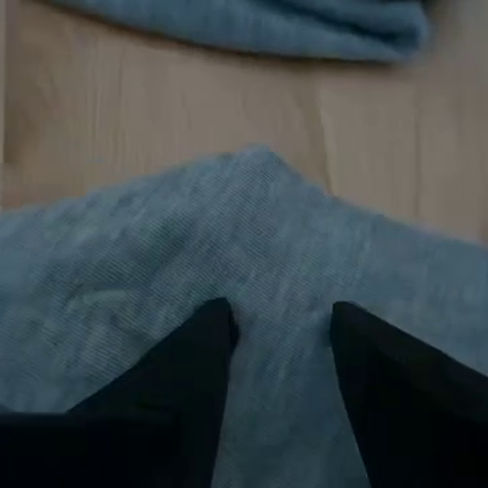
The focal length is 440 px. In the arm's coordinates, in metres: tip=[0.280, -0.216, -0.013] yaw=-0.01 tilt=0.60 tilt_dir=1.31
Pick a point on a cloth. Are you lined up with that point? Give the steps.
Cloth: pixel (338, 29)
Going straight down, the gripper lands at: (281, 324)
Offset right in the picture ~ 0.014 m
Offset up in the picture ~ 0.076 m
Picture right, in the arm's axes = (cos(yaw), sin(yaw)) = (cos(-0.01), sin(-0.01)) = (1.000, -0.010)
Picture up, in the arm's axes = (-sin(yaw), cos(yaw)) = (0.010, 1.000)
Move = offset right * picture right + offset up * picture up = 0.014 * (1.000, -0.010) + 0.076 * (0.010, 1.000) = (0.015, 0.076) m
Goal = tip + move = (0.280, -0.216) + (0.015, 0.076) = (0.295, -0.140) m
Length of the move = sqrt(0.015**2 + 0.076**2) = 0.077 m
Lined up (within 0.02 m)? 0.077 >= 0.02, so no
